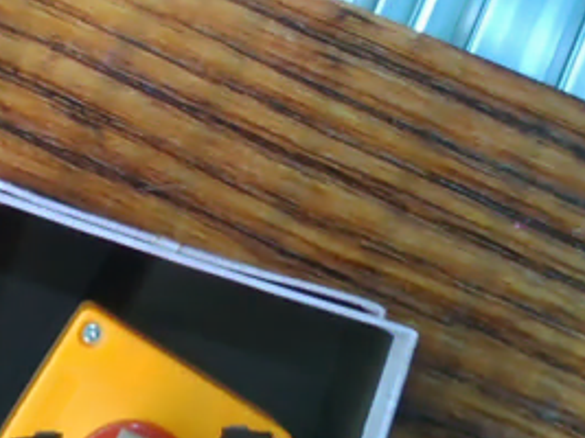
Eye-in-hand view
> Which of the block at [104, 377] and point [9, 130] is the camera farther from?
point [9, 130]
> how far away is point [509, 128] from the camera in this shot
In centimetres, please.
40.2 cm
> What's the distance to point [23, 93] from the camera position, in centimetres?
36.7 cm
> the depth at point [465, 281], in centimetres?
39.9 cm
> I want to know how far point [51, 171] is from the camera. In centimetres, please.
36.9 cm
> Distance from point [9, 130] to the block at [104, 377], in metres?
0.115 m
